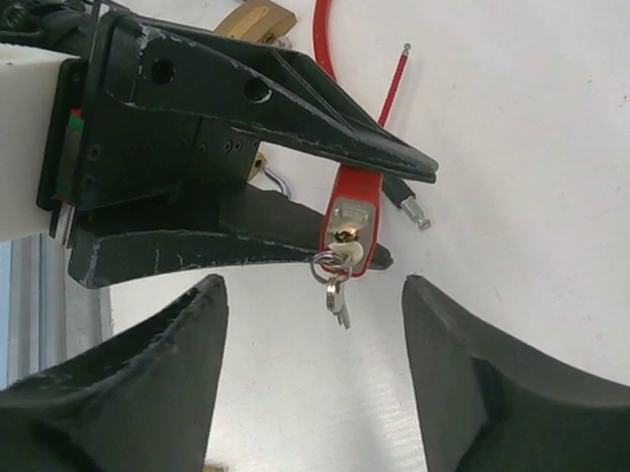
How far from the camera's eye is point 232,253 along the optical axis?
0.191 m

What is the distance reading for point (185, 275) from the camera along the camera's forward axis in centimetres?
38.9

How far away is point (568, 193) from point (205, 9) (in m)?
0.380

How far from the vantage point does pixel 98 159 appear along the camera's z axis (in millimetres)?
157

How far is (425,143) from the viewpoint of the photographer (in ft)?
1.271

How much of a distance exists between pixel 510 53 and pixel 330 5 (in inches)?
6.70

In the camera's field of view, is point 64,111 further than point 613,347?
No

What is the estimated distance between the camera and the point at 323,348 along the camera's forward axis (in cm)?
34.2

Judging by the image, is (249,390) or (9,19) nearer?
(9,19)

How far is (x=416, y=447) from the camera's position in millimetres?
305

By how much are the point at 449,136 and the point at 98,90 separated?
0.293 metres

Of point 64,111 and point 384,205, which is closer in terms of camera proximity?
point 64,111

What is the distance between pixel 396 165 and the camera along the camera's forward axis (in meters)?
0.190

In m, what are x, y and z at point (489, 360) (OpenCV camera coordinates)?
(0.029, 0.021, 0.085)

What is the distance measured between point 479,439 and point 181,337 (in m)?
0.056

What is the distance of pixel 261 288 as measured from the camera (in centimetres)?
37.0

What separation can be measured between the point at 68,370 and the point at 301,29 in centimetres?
44.2

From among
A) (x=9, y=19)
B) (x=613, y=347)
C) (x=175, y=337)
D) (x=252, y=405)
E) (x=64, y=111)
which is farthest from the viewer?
(x=252, y=405)

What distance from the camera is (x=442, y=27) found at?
0.431 meters

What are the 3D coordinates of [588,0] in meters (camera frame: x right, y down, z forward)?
(0.222, -0.191, 0.407)

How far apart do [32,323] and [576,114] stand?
444mm

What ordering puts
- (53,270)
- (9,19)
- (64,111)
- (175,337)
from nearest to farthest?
(175,337) < (64,111) < (9,19) < (53,270)

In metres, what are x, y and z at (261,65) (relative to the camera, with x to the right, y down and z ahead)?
(-0.021, -0.066, 0.198)
